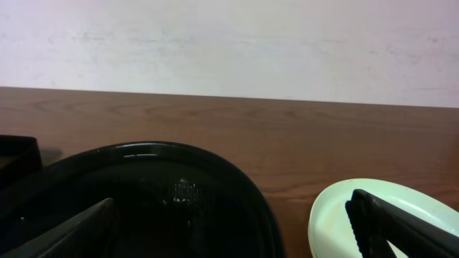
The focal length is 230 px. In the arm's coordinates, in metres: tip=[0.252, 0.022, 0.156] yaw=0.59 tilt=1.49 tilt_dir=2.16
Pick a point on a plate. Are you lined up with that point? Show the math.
Plate: at (332, 239)
Where the gripper would land if lowered straight down: below the picture
Gap right in the picture ~ 0.119 m
Gap up in the picture ~ 0.101 m
Picture right, in the arm's axes = (cos(yaw), sin(yaw)) = (cos(0.59), sin(0.59)) = (0.831, 0.556)
Picture up, in the arm's axes = (-sin(yaw), cos(yaw)) = (-0.556, 0.831)
Move = gap right * picture right + gap up * picture up = 0.119 * (0.831, 0.556) + 0.101 * (-0.556, 0.831) = (0.043, 0.150) m
Goal = tip + move = (0.252, 0.022) + (0.043, 0.150) = (0.295, 0.172) m
Length of the move = sqrt(0.043**2 + 0.150**2) = 0.156 m
Lined up (within 0.02 m)? 0.156 >= 0.02, so no
